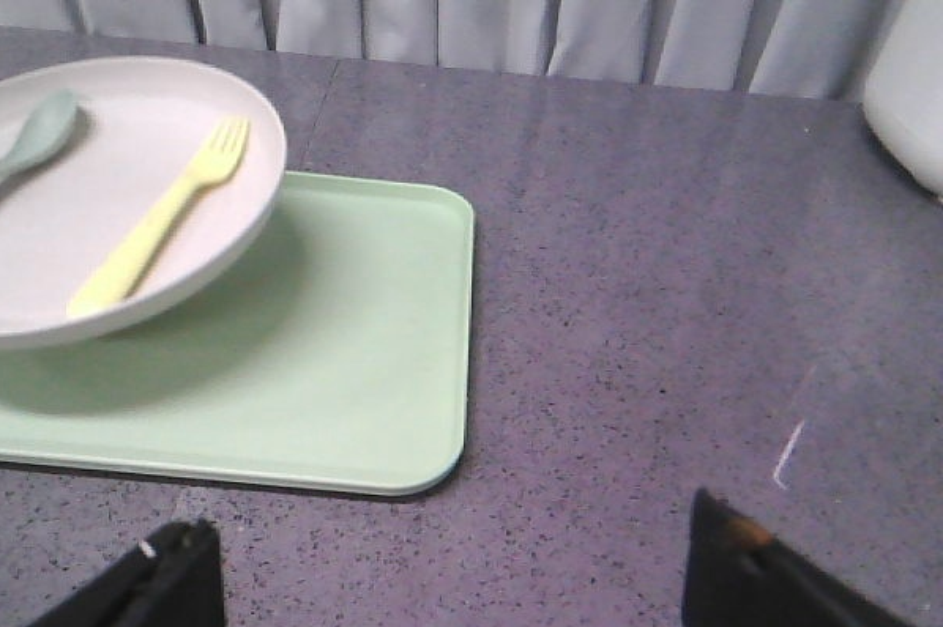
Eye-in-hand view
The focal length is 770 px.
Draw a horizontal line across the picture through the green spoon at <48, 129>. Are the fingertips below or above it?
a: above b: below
b
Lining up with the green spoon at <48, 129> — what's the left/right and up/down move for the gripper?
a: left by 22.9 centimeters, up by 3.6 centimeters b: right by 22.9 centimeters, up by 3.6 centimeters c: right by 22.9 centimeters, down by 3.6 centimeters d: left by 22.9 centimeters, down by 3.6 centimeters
a
